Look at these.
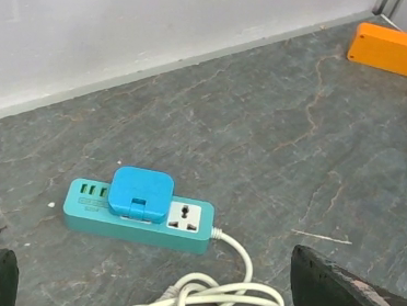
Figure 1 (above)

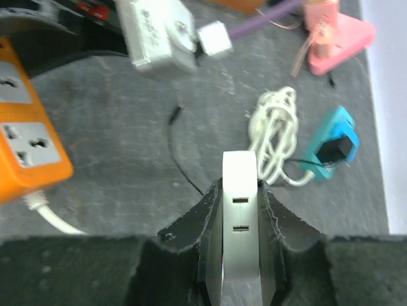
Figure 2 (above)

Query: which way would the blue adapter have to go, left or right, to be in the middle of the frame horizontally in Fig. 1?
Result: right
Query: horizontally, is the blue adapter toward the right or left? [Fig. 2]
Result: right
